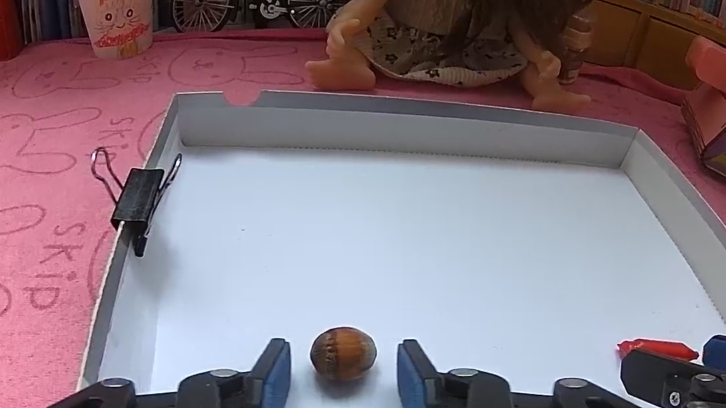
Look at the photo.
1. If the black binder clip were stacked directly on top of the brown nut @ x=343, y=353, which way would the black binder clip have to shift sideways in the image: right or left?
right
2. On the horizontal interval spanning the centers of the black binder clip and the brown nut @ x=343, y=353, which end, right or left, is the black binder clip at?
left
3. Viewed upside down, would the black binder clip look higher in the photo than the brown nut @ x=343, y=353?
no
